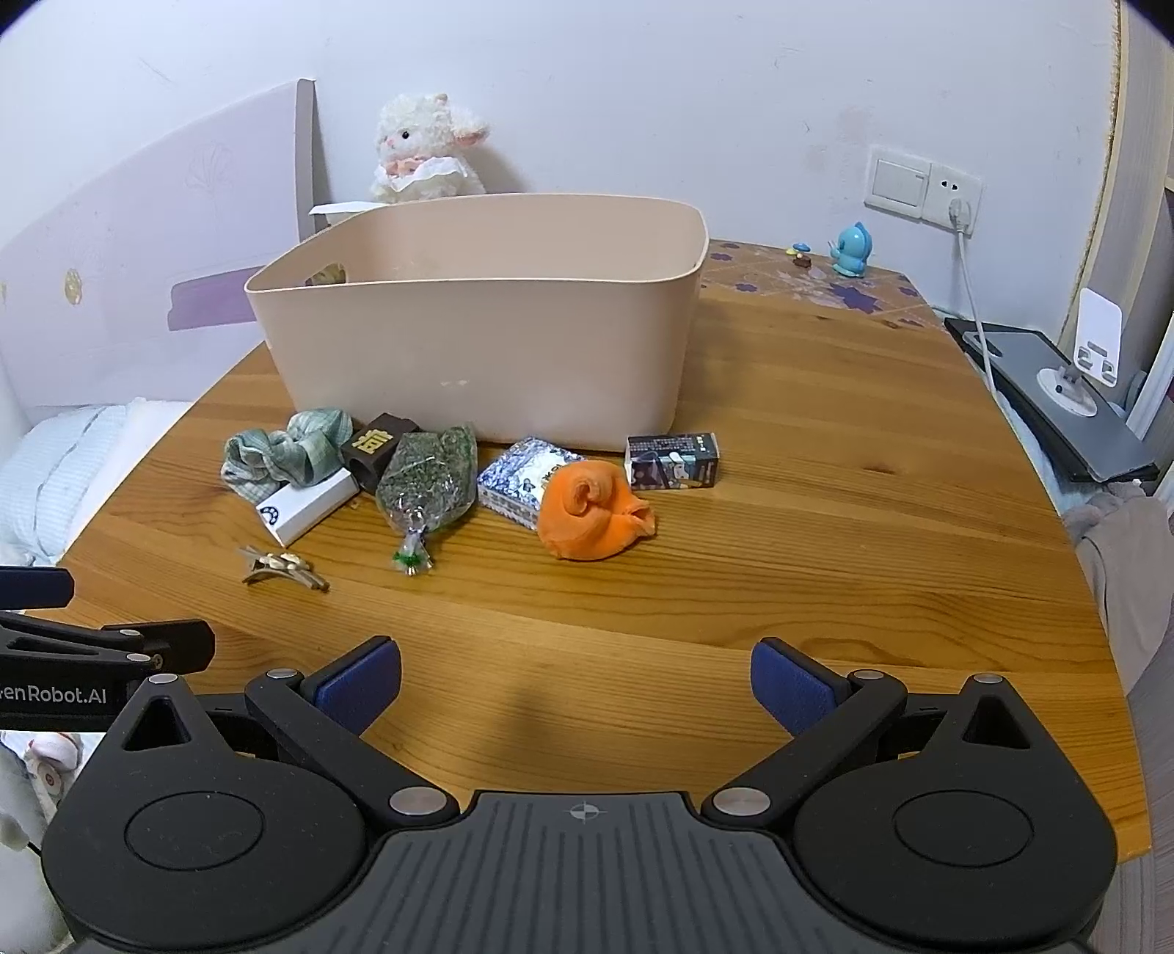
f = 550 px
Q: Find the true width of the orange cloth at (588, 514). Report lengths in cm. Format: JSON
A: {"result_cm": 5.1}
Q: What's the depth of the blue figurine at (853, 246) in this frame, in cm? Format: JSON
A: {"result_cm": 55.6}
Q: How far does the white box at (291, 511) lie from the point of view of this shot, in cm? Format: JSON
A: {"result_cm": 28.7}
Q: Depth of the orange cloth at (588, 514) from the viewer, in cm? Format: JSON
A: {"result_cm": 26.0}
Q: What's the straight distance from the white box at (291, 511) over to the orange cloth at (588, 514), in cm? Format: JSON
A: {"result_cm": 17.5}
